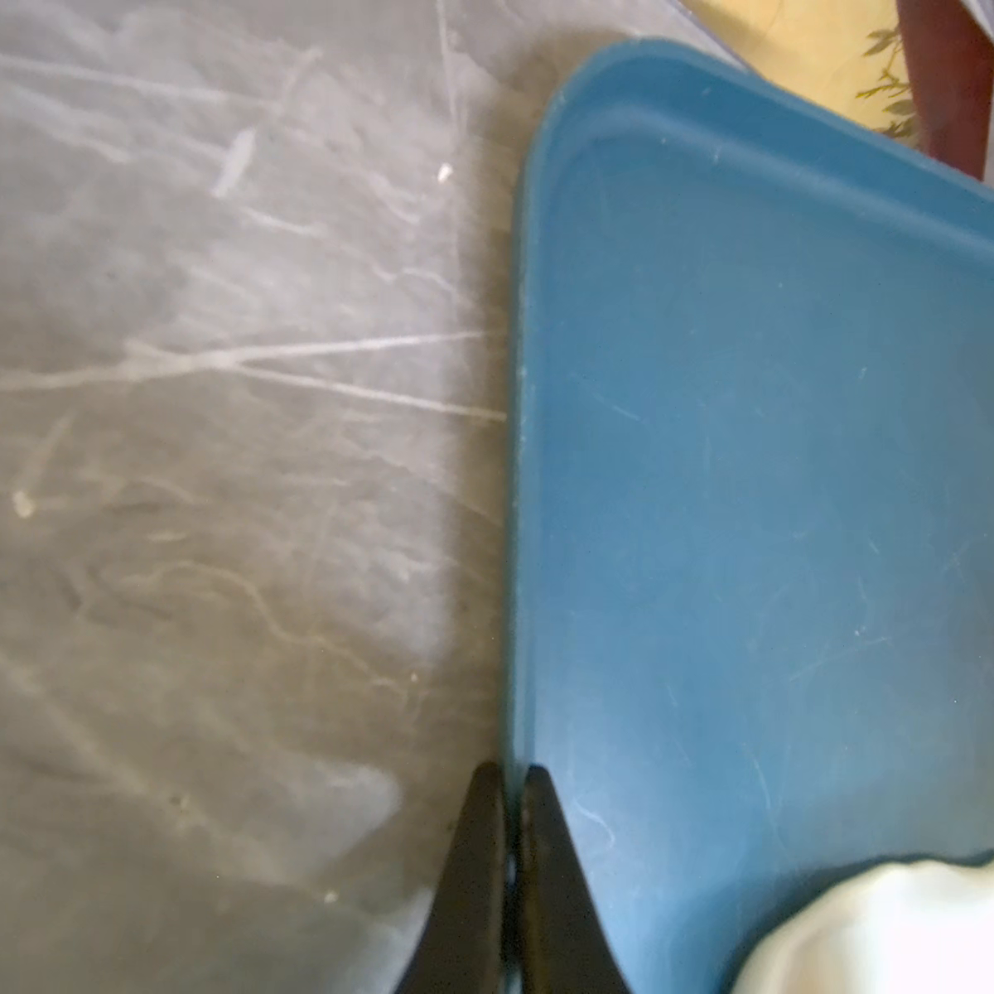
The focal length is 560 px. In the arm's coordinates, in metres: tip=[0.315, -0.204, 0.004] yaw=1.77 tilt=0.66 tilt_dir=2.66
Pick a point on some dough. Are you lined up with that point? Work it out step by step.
Dough: at (924, 926)
Spot straight below the gripper: (496, 788)
Offset right in the image ~ 0.111 m
Offset up in the image ~ -0.051 m
Image right, in the arm's axes = (cos(yaw), sin(yaw)) = (cos(1.77), sin(1.77)) = (-0.198, 0.980)
Image up, in the arm's axes = (-sin(yaw), cos(yaw)) = (-0.980, -0.198)
Move = offset right * image right + offset up * image up = 0.111 * (-0.198, 0.980) + (-0.051) * (-0.980, -0.198) = (0.028, 0.119) m
New position = tip + move = (0.315, -0.204) + (0.028, 0.119) = (0.343, -0.085) m
Distance to move = sqrt(0.028**2 + 0.119**2) = 0.122 m
Lined up (within 0.02 m)? 0.122 >= 0.02, so no
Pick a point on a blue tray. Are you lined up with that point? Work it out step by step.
Blue tray: at (842, 595)
Spot straight below the gripper: (496, 788)
Offset right in the image ~ 0.091 m
Offset up in the image ~ 0.026 m
Image right, in the arm's axes = (cos(yaw), sin(yaw)) = (cos(1.77), sin(1.77)) = (-0.198, 0.980)
Image up, in the arm's axes = (-sin(yaw), cos(yaw)) = (-0.980, -0.198)
Move = offset right * image right + offset up * image up = 0.091 * (-0.198, 0.980) + 0.026 * (-0.980, -0.198) = (-0.043, 0.084) m
New position = tip + move = (0.315, -0.204) + (-0.043, 0.084) = (0.272, -0.120) m
Distance to move = sqrt((-0.043)**2 + 0.084**2) = 0.094 m
Lined up (within 0.02 m)? 0.094 >= 0.02, so no
